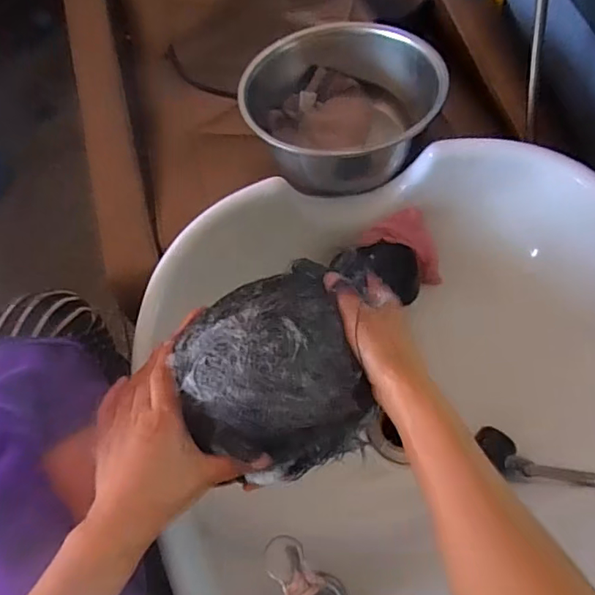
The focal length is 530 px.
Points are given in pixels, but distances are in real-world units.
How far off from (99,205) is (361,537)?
1.793 feet

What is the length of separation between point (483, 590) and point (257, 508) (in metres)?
0.31

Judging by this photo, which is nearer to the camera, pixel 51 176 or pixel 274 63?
pixel 274 63

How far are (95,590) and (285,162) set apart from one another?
528mm

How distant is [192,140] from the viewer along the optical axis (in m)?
0.83

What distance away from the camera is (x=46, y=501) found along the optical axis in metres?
0.39

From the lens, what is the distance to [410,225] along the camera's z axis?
72.0 cm

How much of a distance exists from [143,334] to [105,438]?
18.6 cm

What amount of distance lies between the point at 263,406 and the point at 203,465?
0.06 meters

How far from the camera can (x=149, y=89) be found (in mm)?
902

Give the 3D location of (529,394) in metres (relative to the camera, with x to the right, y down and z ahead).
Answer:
(0.285, 0.118, 0.641)

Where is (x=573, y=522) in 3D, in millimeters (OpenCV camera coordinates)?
(290, 236, 549)

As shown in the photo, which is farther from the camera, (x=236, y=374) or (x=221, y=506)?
(x=221, y=506)

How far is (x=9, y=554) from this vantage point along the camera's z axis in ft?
1.24

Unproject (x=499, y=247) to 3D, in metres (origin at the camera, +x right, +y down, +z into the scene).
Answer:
(0.253, -0.062, 0.654)

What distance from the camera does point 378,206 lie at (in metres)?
0.69

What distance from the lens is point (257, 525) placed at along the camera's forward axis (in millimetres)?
575

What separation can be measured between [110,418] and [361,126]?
480mm

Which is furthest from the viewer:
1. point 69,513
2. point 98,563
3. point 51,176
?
point 51,176

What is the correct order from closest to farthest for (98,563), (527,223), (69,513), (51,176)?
(98,563)
(69,513)
(527,223)
(51,176)

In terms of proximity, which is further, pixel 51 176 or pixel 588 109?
pixel 51 176

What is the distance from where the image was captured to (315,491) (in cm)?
60.7

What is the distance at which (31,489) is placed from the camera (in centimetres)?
39.0
